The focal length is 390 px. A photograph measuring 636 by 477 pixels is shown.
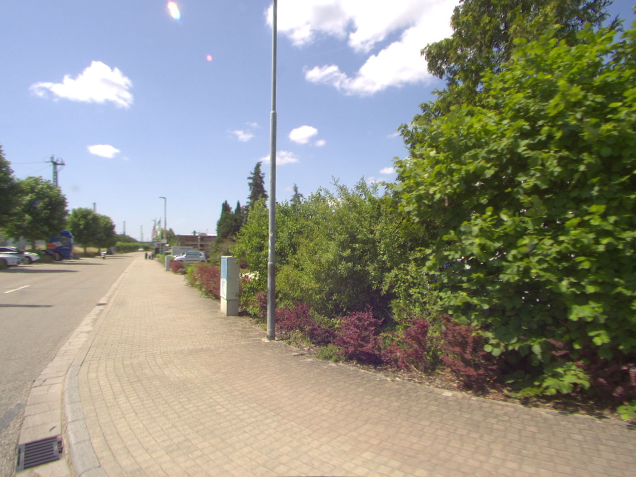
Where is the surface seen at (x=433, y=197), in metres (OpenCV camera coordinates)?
(1.32, -0.45, 4.48)

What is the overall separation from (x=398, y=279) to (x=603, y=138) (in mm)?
3105

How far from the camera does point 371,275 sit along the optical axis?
19.6 ft

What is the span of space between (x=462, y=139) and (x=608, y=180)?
143cm

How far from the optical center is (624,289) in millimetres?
3301

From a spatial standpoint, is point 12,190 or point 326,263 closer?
point 326,263

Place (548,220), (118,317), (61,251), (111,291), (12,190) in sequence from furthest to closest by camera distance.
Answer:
(61,251) → (12,190) → (111,291) → (118,317) → (548,220)

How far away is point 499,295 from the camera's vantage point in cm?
384

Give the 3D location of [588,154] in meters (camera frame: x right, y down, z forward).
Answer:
(2.44, -0.73, 3.53)

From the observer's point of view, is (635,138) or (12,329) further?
(12,329)

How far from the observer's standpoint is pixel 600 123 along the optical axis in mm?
3432

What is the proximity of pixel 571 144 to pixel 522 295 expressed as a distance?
147 centimetres

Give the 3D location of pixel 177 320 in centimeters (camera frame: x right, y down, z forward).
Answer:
(-311, 174, 859)

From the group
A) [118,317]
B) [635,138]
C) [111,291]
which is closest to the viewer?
[635,138]

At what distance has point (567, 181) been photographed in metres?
3.57

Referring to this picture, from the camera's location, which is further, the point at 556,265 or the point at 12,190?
the point at 12,190

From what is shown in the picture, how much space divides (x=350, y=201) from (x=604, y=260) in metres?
3.95

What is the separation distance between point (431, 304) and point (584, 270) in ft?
7.02

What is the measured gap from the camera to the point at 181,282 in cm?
1896

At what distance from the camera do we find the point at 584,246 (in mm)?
3363

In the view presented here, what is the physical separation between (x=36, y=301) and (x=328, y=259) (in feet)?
33.7

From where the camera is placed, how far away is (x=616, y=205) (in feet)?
11.1

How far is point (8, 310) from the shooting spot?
9715 mm
